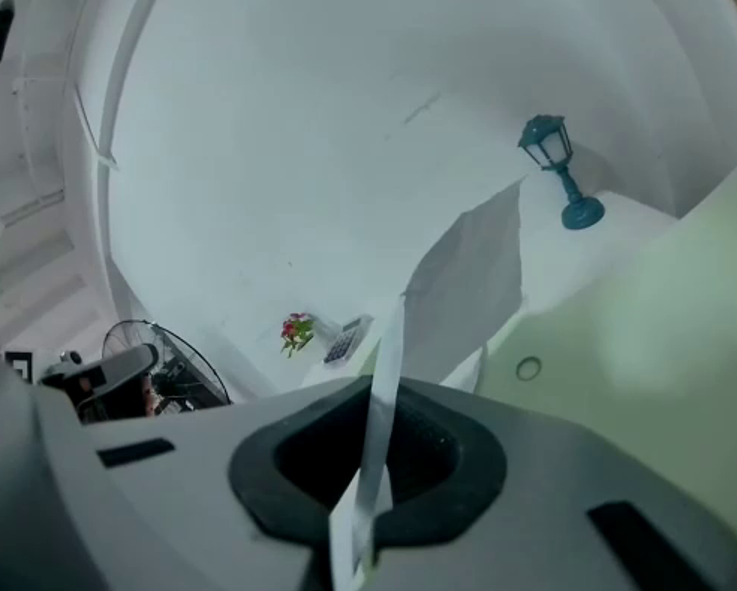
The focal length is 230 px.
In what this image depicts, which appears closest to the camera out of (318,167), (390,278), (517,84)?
(517,84)

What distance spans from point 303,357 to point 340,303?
0.352 metres

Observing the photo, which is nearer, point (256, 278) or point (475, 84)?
point (475, 84)

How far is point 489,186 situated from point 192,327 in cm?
150.4

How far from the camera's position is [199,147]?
48.1 cm

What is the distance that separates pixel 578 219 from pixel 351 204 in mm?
426

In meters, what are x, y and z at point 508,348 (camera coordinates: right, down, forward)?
(0.166, 0.067, 0.244)

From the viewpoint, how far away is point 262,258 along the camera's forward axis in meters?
0.623

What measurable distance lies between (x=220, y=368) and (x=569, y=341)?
162.7 cm

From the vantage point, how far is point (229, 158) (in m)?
0.475

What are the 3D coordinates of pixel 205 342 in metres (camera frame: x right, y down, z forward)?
(-0.930, 0.289, 1.149)

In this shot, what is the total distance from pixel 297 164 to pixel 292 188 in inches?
2.25

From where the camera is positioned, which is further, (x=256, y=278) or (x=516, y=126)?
(x=256, y=278)

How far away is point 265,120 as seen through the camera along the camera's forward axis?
39.6 cm

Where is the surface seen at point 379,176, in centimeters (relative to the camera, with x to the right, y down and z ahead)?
(2.1, -23.0, 40.0)

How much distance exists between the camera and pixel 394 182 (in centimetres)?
39.8

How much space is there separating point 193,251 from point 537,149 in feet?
3.411

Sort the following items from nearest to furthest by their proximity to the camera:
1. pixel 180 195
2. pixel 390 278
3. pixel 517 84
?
pixel 517 84, pixel 390 278, pixel 180 195

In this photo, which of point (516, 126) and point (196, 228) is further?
point (196, 228)

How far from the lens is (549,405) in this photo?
0.164 m

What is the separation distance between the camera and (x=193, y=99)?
40.0 cm

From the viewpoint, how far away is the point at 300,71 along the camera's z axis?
317 millimetres

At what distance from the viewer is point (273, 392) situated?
1.147 m
